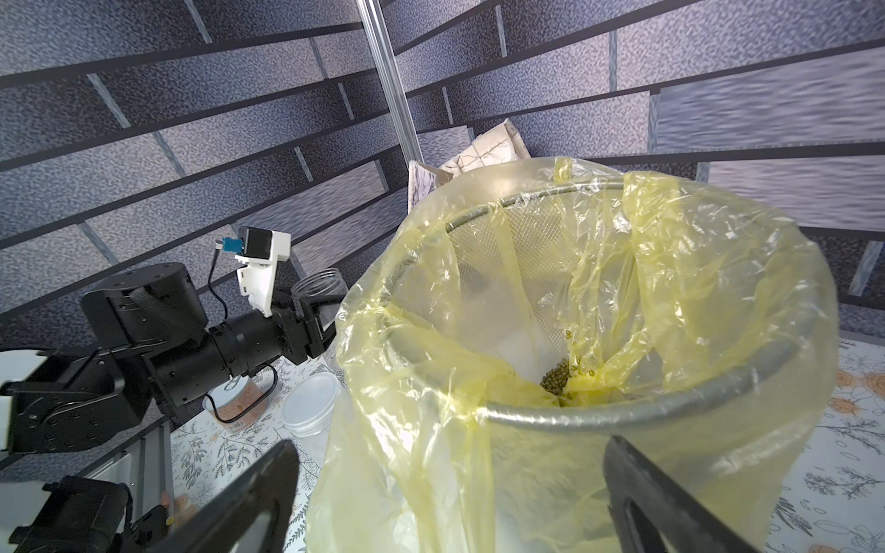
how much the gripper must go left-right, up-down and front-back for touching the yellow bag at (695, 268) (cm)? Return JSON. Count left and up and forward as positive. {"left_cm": -16.7, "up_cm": 0.0, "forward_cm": 13.0}
